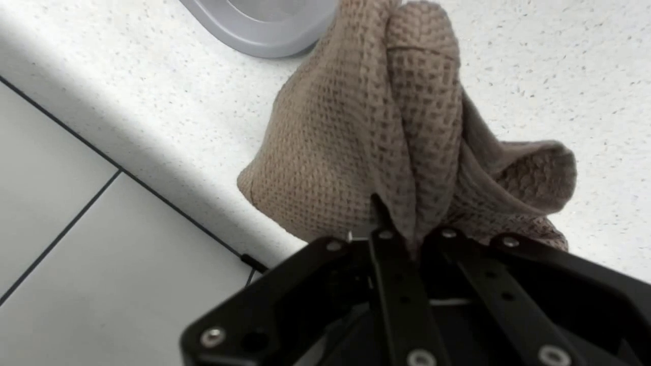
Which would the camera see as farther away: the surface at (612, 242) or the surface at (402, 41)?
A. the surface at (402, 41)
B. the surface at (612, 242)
B. the surface at (612, 242)
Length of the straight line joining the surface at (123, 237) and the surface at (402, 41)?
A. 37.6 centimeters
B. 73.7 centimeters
A. 37.6 centimeters
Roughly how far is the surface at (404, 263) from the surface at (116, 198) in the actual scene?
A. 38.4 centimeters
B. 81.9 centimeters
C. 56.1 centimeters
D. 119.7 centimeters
A. 38.4 centimeters
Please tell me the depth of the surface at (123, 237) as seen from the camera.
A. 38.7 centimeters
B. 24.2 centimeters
A. 38.7 centimeters
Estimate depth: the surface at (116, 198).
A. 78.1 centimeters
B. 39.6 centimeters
B. 39.6 centimeters
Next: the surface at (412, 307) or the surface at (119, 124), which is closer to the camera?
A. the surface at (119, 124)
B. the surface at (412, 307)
B. the surface at (412, 307)
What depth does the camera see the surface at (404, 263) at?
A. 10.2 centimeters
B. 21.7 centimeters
A. 10.2 centimeters
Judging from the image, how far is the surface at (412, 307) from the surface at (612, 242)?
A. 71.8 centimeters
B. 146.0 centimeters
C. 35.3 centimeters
C. 35.3 centimeters
